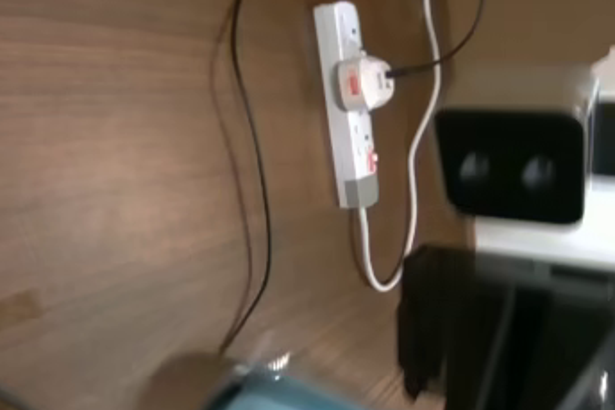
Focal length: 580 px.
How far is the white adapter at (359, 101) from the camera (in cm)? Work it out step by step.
True size ≈ 20.1 cm
Edge pixels: (347, 3), (373, 205)
Apparent size = √((373 − 347)² + (205 − 3)²) = 204 px
Depth = focal length × true size ÷ apparent size = 580 × 20.1 ÷ 204 = 57.1 cm
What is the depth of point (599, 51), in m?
0.818
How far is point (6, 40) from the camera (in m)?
0.294
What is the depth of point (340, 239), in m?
0.599
